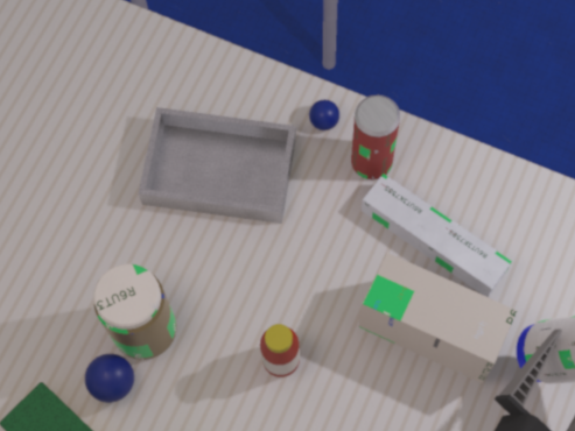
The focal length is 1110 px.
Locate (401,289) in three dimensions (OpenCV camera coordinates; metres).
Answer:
(0.128, 0.083, 1.245)

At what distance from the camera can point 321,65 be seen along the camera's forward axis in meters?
2.52

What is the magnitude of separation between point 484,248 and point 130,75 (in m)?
0.51

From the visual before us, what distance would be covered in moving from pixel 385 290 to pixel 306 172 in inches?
9.00

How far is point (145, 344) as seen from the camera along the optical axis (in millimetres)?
1256

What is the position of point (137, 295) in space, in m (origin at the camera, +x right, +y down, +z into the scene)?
(-0.162, 0.086, 1.203)

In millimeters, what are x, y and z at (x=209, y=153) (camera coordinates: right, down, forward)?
(-98, -79, 1415)

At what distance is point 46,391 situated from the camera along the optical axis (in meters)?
1.28

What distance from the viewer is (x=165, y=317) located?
1.24 m

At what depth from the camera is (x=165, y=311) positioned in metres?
1.23

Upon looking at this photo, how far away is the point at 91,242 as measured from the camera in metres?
1.38

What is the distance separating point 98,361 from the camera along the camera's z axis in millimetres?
1269

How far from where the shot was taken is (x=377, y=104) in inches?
50.75

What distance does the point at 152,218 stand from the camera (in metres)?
1.39

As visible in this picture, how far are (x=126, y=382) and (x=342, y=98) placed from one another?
0.46m
